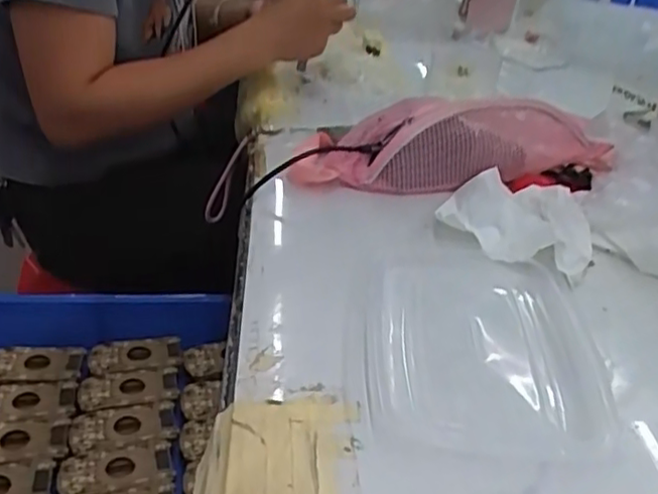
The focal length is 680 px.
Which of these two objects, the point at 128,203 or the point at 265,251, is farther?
the point at 128,203

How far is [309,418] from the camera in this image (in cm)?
40.3

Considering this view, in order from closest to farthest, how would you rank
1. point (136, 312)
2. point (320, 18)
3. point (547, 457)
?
point (547, 457) < point (136, 312) < point (320, 18)

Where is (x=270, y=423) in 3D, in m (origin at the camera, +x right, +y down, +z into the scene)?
(-0.034, 0.103, 0.396)

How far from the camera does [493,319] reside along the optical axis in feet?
1.604

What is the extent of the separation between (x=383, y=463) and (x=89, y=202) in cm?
60.0

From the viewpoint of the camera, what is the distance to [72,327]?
0.726 m

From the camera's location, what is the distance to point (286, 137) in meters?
0.774

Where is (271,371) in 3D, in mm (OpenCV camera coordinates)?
(-37, 79, 433)

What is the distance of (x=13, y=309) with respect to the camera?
0.713 m

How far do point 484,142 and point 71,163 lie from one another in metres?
0.501

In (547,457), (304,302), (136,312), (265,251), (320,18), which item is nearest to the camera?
(547,457)

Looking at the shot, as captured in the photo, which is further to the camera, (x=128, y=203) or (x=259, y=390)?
(x=128, y=203)

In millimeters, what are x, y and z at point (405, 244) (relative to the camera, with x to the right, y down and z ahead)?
(64, -2, 570)

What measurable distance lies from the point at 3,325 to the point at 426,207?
0.459 meters

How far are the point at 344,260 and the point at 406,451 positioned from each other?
18.9 centimetres

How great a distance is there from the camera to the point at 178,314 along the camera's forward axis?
74.7 centimetres

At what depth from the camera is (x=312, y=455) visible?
1.225 ft

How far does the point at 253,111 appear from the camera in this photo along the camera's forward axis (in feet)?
2.753

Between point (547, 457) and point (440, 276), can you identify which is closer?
point (547, 457)

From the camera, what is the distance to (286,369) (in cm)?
43.3

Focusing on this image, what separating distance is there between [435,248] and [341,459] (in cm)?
23.7

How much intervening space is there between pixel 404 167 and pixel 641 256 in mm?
223
